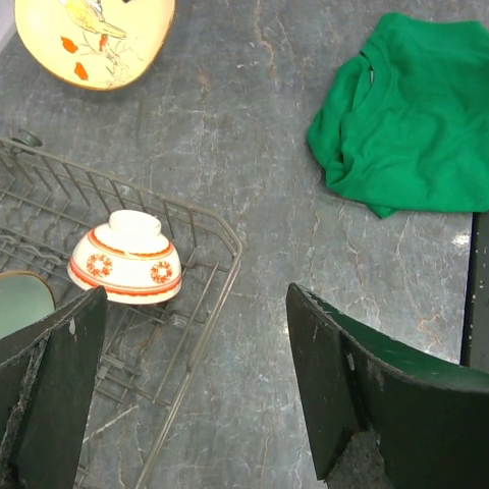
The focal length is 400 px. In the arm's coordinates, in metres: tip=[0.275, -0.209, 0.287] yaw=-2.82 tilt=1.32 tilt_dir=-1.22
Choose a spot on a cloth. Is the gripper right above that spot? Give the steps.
Cloth: at (411, 129)
Going straight down, the gripper lands at: (235, 382)
Error right in the image ~ 0.224 m
Error up in the image ~ 0.283 m
Image right, in the arm's axes = (cos(yaw), sin(yaw)) = (cos(-2.82), sin(-2.82)) = (-0.949, -0.316)
Image up, in the arm's axes = (-sin(yaw), cos(yaw)) = (0.316, -0.949)
Move = error right * image right + error up * image up = 0.224 * (-0.949, -0.316) + 0.283 * (0.316, -0.949) = (-0.123, -0.339) m
New position = tip + move = (0.275, -0.209) + (-0.123, -0.339) = (0.152, -0.548) m
Length of the move = sqrt((-0.123)**2 + (-0.339)**2) = 0.361 m
Lined up (within 0.02 m)? 0.361 >= 0.02, so no
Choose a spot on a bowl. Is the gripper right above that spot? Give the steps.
Bowl: at (125, 257)
Going straight down, the gripper lands at: (235, 382)
Error right in the image ~ -0.088 m
Error up in the image ~ 0.097 m
Image right, in the arm's axes = (cos(yaw), sin(yaw)) = (cos(-2.82), sin(-2.82)) = (-0.949, -0.316)
Image up, in the arm's axes = (-sin(yaw), cos(yaw)) = (0.316, -0.949)
Move = error right * image right + error up * image up = -0.088 * (-0.949, -0.316) + 0.097 * (0.316, -0.949) = (0.114, -0.064) m
New position = tip + move = (0.275, -0.209) + (0.114, -0.064) = (0.389, -0.273) m
Length of the move = sqrt(0.114**2 + (-0.064)**2) = 0.131 m
Lined up (within 0.02 m)? 0.131 >= 0.02, so no
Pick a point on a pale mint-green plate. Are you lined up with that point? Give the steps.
Pale mint-green plate: at (3, 303)
Going straight down, the gripper lands at: (235, 382)
Error right in the image ~ -0.180 m
Error up in the image ~ 0.051 m
Image right, in the arm's axes = (cos(yaw), sin(yaw)) = (cos(-2.82), sin(-2.82)) = (-0.949, -0.316)
Image up, in the arm's axes = (-sin(yaw), cos(yaw)) = (0.316, -0.949)
Move = error right * image right + error up * image up = -0.180 * (-0.949, -0.316) + 0.051 * (0.316, -0.949) = (0.187, 0.008) m
New position = tip + move = (0.275, -0.209) + (0.187, 0.008) = (0.462, -0.201) m
Length of the move = sqrt(0.187**2 + 0.008**2) = 0.187 m
Lined up (within 0.02 m)? 0.187 >= 0.02, so no
